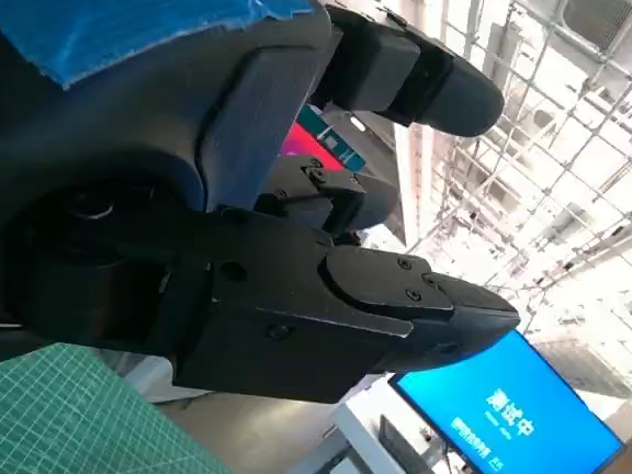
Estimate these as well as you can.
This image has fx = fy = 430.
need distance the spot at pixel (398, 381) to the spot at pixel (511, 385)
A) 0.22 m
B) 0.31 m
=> B)
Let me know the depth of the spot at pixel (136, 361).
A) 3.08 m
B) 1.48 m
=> B)
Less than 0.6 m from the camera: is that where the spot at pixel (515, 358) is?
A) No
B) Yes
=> A)
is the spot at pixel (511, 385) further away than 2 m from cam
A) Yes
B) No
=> B)
